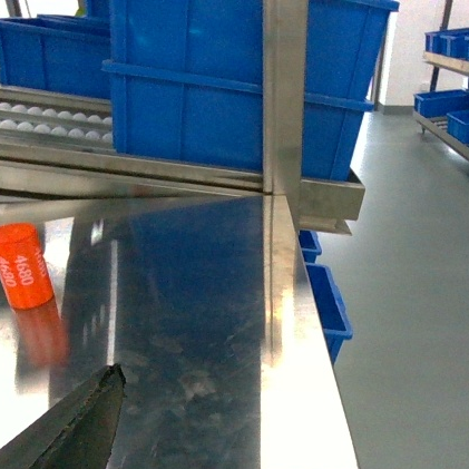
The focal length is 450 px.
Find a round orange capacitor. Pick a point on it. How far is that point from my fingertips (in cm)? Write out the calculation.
Where the fingertips would meet: at (298, 378), depth ≈ 10.1 cm
Round orange capacitor: at (15, 247), depth ≈ 44.6 cm
Ahead = object depth - fingertip depth = 44.6 - 10.1 = 34.5 cm
Right of the fingertips ≈ -25.4 cm
Down from the fingertips ≈ -5.3 cm
Total distance = √(ahead² + right² + down²) = √(34.5² + (-25.4)² + (-5.3)²) = 43.2 cm
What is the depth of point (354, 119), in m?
0.805
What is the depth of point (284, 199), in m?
0.770
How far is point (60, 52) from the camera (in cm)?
115.3
